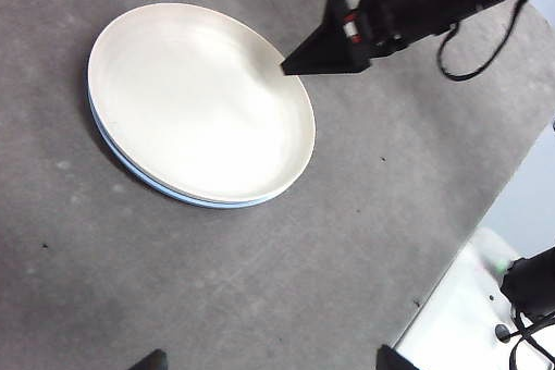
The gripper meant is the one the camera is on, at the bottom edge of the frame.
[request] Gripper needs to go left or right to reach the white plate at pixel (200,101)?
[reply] I'd say left.
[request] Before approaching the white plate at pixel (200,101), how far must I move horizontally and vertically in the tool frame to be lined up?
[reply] Go 6.9cm left and 3.4cm up.
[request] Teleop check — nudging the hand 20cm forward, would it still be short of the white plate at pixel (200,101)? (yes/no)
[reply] yes
